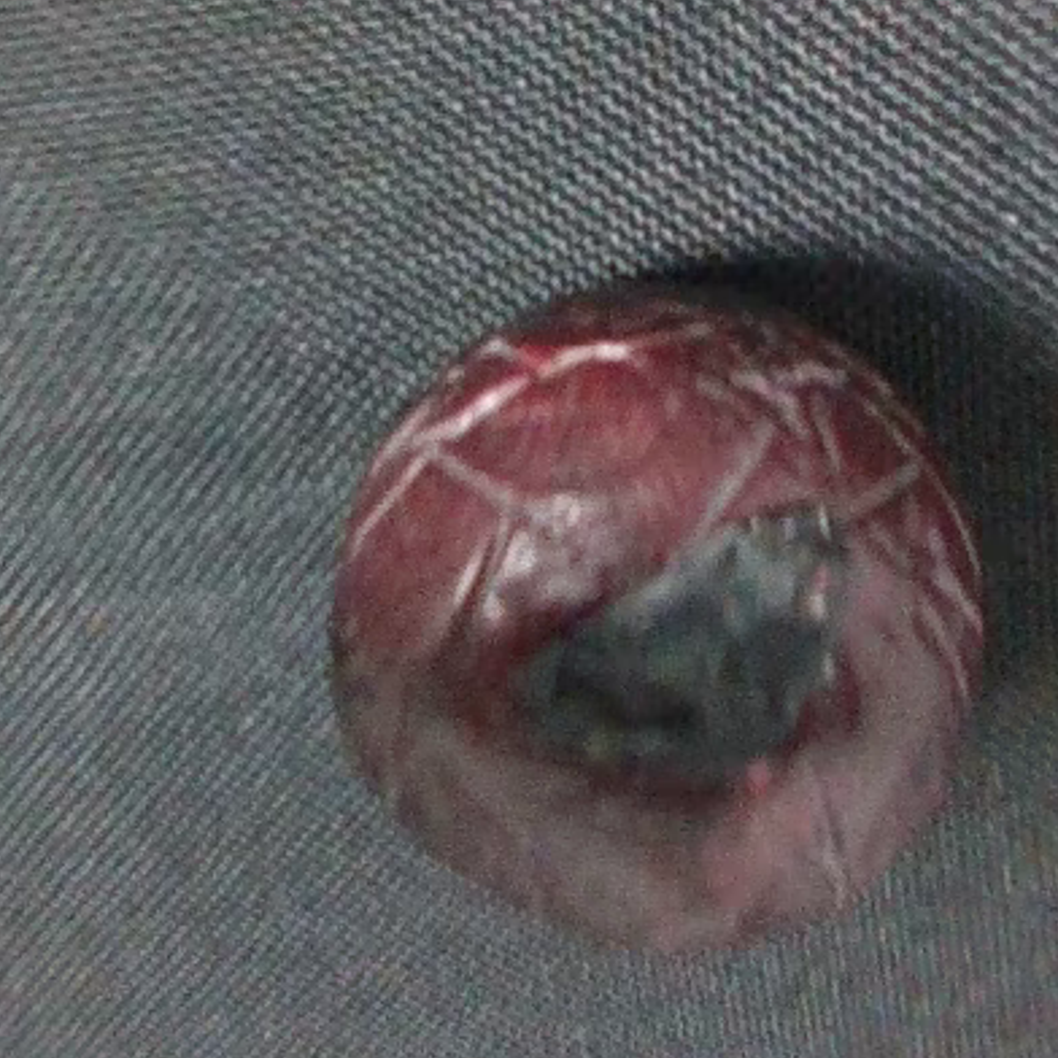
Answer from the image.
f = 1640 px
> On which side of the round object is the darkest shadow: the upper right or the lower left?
The darkest shadow is on the upper right.
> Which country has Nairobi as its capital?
Kenya
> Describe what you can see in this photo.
A shiny, dark red and pinkish round object with thin pale lines and a grey patch sits on a grey woven surface. The picture is rather blurry and grainy, and a dark shadow falls beside the object.
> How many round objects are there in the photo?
There is one round object.
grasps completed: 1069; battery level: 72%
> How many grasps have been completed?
1069 grasps have been completed.
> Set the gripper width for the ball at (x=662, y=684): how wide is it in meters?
The ball at (x=662, y=684) is roughly 0.055 meters across.
